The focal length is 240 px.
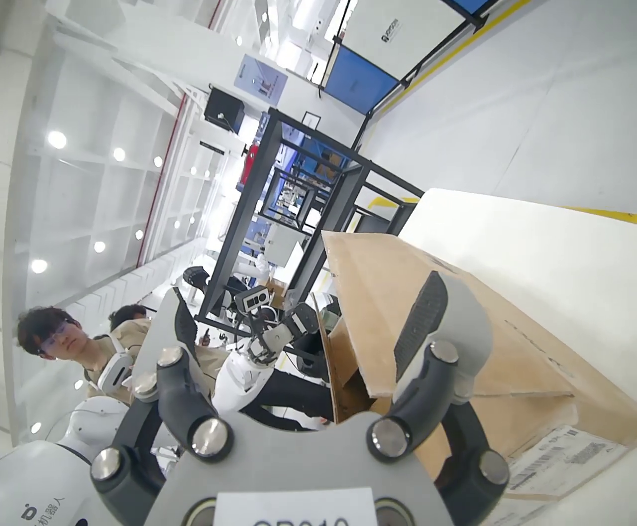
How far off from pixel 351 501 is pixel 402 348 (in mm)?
51

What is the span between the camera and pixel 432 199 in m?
0.608

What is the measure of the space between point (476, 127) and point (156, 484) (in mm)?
2072

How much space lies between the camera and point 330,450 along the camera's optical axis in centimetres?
6.0

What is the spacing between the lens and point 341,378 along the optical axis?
38.8cm

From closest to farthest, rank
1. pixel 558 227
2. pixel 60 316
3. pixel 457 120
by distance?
1. pixel 558 227
2. pixel 60 316
3. pixel 457 120

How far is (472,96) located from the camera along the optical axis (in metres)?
1.649

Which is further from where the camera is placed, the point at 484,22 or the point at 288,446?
the point at 484,22

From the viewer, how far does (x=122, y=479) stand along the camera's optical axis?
61mm

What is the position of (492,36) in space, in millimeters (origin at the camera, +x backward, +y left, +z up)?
(-1621, -1452, 1786)

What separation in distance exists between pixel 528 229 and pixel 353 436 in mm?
433

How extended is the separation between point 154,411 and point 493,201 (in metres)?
0.542

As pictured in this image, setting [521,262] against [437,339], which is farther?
[521,262]

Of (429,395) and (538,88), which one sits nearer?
(429,395)

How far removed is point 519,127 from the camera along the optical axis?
114.7 centimetres

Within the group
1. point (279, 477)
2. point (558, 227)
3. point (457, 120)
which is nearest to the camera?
point (279, 477)

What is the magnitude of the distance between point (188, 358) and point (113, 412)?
2.126 feet

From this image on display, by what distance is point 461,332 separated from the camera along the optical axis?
7.3 cm

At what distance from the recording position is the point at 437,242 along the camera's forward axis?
529mm

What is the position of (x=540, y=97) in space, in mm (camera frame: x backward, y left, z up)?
(-1065, -1184, 851)

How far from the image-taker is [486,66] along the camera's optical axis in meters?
1.586

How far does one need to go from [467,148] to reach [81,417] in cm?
213.2

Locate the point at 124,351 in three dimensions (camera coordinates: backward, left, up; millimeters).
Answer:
(-894, 679, -321)
